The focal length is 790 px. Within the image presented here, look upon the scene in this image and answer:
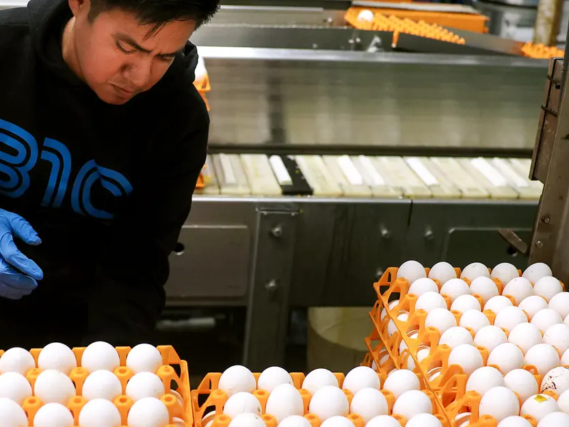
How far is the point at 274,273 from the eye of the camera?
267cm

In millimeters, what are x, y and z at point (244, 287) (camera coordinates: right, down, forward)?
(-139, 253, 2703)

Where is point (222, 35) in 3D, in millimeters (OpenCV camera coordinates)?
(-281, -778, 3565)

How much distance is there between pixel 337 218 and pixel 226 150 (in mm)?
589

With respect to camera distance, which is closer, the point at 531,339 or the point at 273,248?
the point at 531,339

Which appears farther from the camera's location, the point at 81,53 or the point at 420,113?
the point at 420,113

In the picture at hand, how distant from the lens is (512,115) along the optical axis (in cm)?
310

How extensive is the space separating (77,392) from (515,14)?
6.56 meters

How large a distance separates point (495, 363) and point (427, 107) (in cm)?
166

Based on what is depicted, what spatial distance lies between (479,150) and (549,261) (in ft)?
3.97

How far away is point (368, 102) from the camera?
2976 mm

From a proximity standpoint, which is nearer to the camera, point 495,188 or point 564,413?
point 564,413

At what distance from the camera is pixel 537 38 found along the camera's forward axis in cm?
615

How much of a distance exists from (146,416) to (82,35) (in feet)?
2.49

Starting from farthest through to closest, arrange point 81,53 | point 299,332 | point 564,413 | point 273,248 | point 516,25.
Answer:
point 516,25
point 299,332
point 273,248
point 81,53
point 564,413

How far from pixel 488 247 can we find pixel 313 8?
239 centimetres

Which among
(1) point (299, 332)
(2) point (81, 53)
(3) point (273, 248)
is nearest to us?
(2) point (81, 53)

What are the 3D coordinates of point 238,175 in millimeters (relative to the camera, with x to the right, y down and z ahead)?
(-165, -129, 2774)

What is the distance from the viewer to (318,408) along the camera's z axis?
1332 millimetres

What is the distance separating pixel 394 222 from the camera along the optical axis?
2.68 m

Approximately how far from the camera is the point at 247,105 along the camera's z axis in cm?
291

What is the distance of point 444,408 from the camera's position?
1427mm

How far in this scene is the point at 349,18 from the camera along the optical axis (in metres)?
4.44
